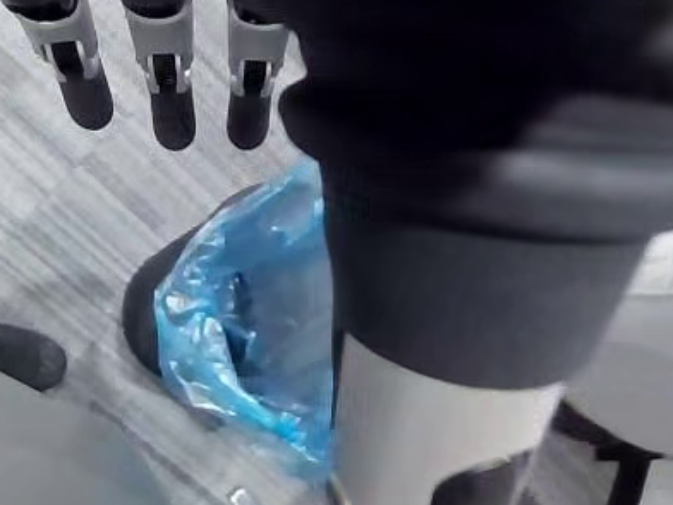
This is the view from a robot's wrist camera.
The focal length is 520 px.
- Distance of the spot at (x=644, y=498) from the lens? Tell me briefly.
- Roughly 103.7 centimeters.
- is the camera less than 100 centimeters away from the spot at (x=145, y=423)
Answer yes or no.
- Yes
- Is the spot at (x=0, y=351) nearer the camera than the spot at (x=11, y=4), or is it the reverse? Tell me briefly.
- Should be the spot at (x=11, y=4).
- Is it the spot at (x=88, y=404) or the spot at (x=455, y=243) that's closer to the camera? Tell me briefly.
- Going with the spot at (x=455, y=243).
